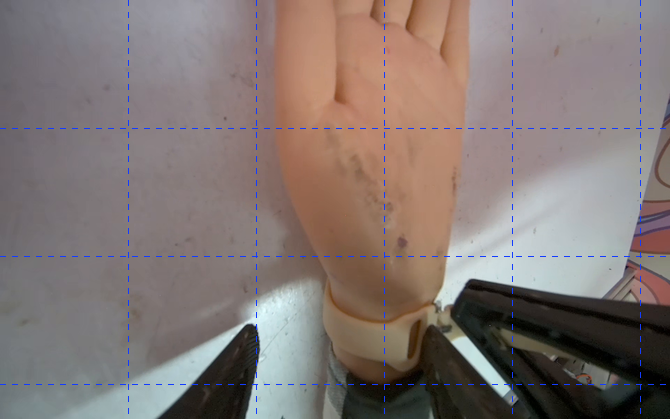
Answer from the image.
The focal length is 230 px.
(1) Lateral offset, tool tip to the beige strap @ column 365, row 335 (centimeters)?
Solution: Right: 1.2 cm
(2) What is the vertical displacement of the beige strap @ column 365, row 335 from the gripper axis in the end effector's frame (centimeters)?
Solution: Up: 0.4 cm
